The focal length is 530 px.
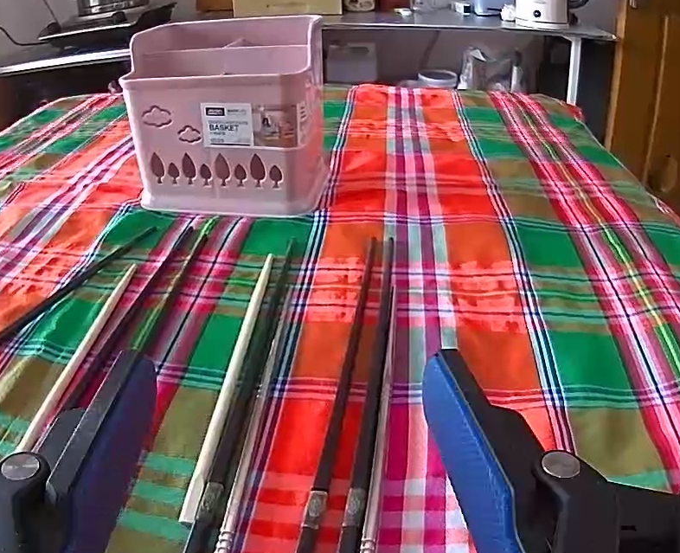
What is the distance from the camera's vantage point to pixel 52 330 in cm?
28.2

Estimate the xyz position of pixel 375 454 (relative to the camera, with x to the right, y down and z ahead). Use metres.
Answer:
(0.016, 0.076, 0.219)

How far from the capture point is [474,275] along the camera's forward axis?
12.91 inches

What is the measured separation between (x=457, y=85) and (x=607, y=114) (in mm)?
492

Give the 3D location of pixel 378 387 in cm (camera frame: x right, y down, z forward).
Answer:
(1.9, 5.3, 25.4)

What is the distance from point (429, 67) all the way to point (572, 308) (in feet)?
5.000

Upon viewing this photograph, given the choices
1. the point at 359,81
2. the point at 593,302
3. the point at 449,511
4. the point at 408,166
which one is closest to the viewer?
the point at 449,511

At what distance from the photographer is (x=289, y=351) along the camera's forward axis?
276 mm

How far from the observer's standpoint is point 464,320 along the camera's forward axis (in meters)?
0.293

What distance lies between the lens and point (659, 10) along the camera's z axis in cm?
110.7

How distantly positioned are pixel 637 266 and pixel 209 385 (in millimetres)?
278

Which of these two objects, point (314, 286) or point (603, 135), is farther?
point (603, 135)

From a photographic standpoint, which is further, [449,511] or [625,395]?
[625,395]

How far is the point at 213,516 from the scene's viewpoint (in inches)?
7.59

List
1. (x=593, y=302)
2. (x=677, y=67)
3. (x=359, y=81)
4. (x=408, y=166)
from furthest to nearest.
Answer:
1. (x=359, y=81)
2. (x=677, y=67)
3. (x=408, y=166)
4. (x=593, y=302)

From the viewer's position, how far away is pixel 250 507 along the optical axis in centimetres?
19.8

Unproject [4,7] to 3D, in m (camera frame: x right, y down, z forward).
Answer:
(-1.075, -0.858, 1.309)

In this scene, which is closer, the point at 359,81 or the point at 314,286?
the point at 314,286

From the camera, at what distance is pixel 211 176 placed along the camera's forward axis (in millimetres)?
394

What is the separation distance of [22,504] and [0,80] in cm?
180.1

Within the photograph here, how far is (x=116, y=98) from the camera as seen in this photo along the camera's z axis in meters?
0.711

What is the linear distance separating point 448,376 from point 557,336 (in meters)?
0.199

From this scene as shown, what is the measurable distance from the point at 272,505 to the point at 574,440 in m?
0.135
